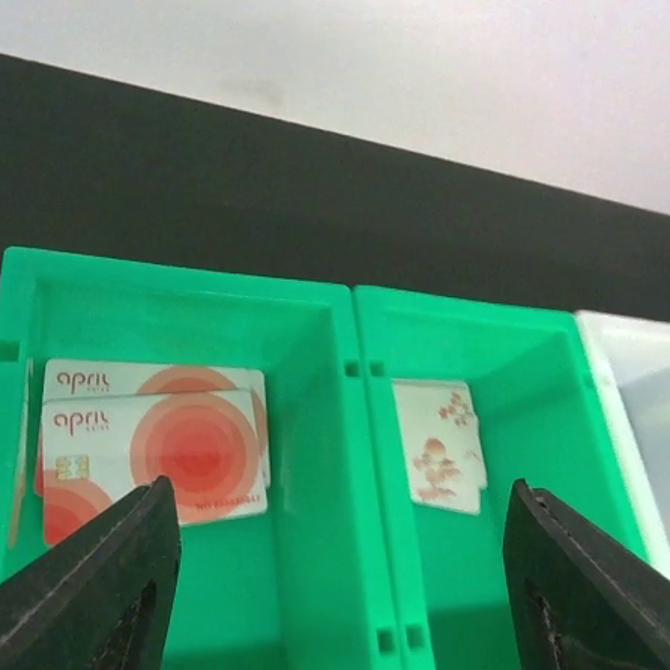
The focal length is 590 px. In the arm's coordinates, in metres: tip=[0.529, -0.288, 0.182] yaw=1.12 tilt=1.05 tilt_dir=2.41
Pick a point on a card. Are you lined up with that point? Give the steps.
Card: pixel (108, 445)
Where the gripper would land if lowered straight down: (156, 598)
Error right in the image ≈ -0.029 m
Error up in the image ≈ 0.054 m
Image right, in the arm's axes = (cos(yaw), sin(yaw)) = (cos(1.12), sin(1.12)) = (0.436, 0.900)
Image up, in the arm's axes = (-sin(yaw), cos(yaw)) = (-0.900, 0.436)
Move = error right * image right + error up * image up = -0.029 * (0.436, 0.900) + 0.054 * (-0.900, 0.436) = (-0.061, -0.003) m
Target = tip + move = (0.529, -0.288) + (-0.061, -0.003) = (0.468, -0.291) m
Distance to move = sqrt((-0.061)^2 + (-0.003)^2) = 0.061 m
Lined up (within 0.02 m)? 0.061 >= 0.02, so no
